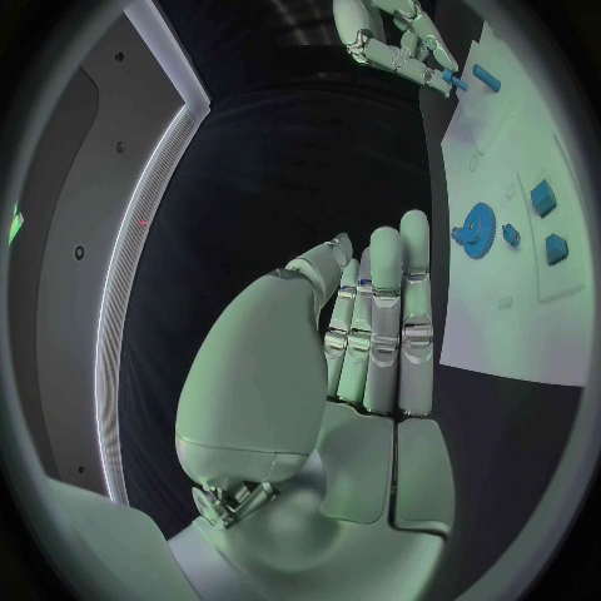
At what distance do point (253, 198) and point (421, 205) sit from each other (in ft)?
2.629

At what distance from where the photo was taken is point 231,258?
2.565 feet

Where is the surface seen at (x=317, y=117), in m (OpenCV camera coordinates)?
(0.084, -0.844, 0.759)

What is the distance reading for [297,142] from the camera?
2.524 ft

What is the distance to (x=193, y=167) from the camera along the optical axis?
38.35 inches

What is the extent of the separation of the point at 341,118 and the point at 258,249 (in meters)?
0.751

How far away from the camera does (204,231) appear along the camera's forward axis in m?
0.846

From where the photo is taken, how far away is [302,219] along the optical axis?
2.356 feet

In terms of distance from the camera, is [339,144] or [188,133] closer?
[339,144]

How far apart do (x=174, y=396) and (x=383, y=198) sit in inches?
53.45

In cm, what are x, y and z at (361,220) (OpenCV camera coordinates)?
(24.3, -26.7, 65.8)

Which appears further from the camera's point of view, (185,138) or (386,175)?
(185,138)

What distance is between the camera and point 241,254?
771 millimetres

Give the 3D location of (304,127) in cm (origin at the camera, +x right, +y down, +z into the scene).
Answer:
(1.2, -78.2, 77.0)

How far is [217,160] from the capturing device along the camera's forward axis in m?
0.908

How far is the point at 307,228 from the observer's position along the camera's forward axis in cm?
70.8

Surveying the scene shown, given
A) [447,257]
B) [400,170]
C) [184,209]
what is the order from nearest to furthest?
[447,257], [400,170], [184,209]

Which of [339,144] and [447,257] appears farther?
[339,144]

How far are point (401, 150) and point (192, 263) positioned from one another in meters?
1.215

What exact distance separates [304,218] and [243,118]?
88.8 cm

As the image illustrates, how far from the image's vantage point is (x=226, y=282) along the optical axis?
0.774 metres

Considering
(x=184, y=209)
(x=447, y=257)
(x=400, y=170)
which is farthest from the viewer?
(x=184, y=209)

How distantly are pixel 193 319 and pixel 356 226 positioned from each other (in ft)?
2.864
